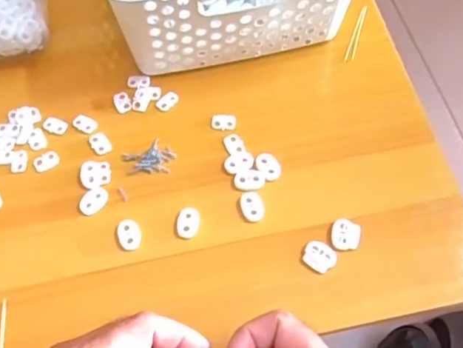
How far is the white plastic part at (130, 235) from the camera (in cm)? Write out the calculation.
Edges: (128, 219), (128, 251)
True span ≈ 2.4 cm
Span in pixels = 251 - 219 = 32 px
Focal length ≈ 540 px
Distance = focal length · true span / span in pixels = 540 · 2.4 / 32 = 40.5 cm
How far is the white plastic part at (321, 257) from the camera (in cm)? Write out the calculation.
Edges: (304, 246), (333, 267)
True span ≈ 2.5 cm
Span in pixels = √((333 - 304)² + (267 - 246)²) = 36 px
Distance = focal length · true span / span in pixels = 540 · 2.5 / 36 = 37.5 cm
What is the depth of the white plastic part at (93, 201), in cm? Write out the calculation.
Edges: (80, 212), (105, 189)
True span ≈ 2.6 cm
Span in pixels = √((105 - 80)² + (212 - 189)²) = 34 px
Distance = focal length · true span / span in pixels = 540 · 2.6 / 34 = 41.3 cm
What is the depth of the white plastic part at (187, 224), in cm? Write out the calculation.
Edges: (187, 207), (187, 239)
True span ≈ 2.4 cm
Span in pixels = 239 - 207 = 32 px
Distance = focal length · true span / span in pixels = 540 · 2.4 / 32 = 40.5 cm
